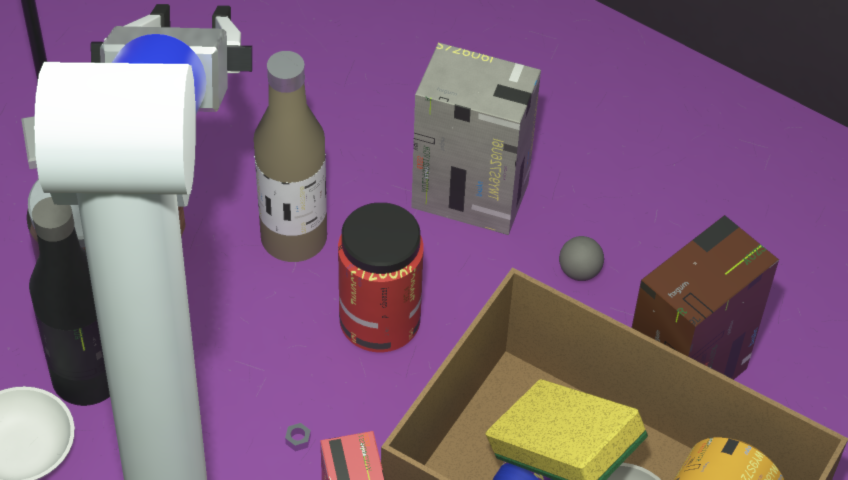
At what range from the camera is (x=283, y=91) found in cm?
156.9

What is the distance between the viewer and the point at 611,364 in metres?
1.603

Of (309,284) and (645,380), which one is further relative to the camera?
(309,284)

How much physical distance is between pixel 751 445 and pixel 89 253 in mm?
671

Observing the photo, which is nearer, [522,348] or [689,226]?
[522,348]

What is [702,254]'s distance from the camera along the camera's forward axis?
154.8 centimetres

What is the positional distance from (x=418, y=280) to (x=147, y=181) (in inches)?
24.07

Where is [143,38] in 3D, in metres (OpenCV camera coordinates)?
(-0.183, -0.132, 1.272)

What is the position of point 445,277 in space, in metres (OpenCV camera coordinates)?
(0.019, 0.033, 1.728)

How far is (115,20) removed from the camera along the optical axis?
1.900 metres

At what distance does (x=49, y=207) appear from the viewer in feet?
4.838

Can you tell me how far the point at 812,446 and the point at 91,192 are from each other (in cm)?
71.1

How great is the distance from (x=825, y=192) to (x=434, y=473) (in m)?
0.533

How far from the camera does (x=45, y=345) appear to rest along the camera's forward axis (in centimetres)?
158.5

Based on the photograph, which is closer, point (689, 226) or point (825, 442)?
point (825, 442)

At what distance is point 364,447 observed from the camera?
1.417 metres

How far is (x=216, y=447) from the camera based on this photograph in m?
1.620

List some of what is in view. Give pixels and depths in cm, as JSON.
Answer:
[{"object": "bottle", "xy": [290, 166], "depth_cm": 162.3}, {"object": "box", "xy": [709, 298], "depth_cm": 152.3}]
